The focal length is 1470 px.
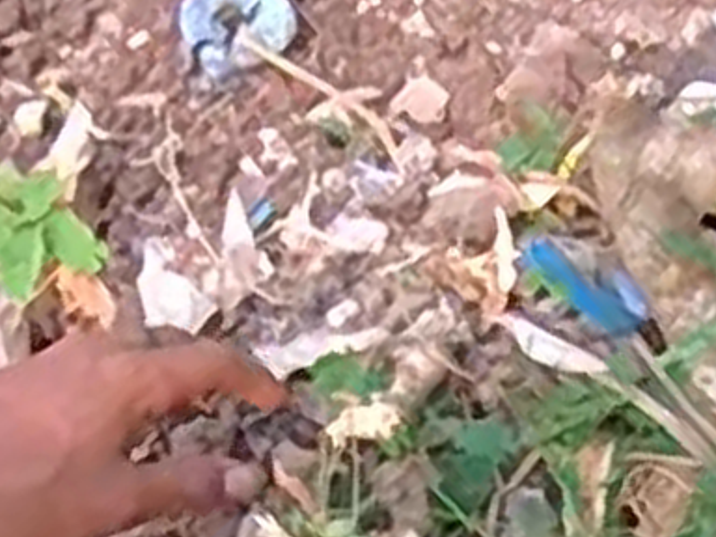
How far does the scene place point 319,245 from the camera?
65.7 centimetres

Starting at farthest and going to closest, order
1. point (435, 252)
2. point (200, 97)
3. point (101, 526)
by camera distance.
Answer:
point (200, 97), point (435, 252), point (101, 526)

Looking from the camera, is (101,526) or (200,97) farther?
(200,97)

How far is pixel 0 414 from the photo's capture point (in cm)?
46.4

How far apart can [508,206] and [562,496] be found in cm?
13.9

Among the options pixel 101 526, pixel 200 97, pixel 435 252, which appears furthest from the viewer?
pixel 200 97

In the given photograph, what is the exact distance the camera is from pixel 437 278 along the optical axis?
2.060 feet

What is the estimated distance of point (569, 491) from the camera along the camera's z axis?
580 millimetres

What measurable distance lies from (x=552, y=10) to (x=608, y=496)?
299 millimetres

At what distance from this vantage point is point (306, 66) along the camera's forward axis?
0.748m

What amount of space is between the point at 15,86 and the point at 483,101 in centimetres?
23.7

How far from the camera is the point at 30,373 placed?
1.607 feet

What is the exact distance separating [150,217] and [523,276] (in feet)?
0.557

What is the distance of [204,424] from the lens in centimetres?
60.9

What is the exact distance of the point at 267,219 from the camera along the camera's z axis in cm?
65.5

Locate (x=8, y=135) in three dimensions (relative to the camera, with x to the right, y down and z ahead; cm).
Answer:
(-17.3, -6.5, 72.8)

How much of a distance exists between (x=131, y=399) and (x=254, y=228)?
0.170 metres

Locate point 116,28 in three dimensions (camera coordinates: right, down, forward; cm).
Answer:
(-12.7, -12.5, 78.0)

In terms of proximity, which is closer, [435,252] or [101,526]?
[101,526]

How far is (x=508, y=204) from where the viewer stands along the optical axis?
65.0 cm

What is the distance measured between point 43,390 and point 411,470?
0.141m

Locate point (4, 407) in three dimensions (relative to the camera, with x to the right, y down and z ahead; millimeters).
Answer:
(-113, 45, 467)
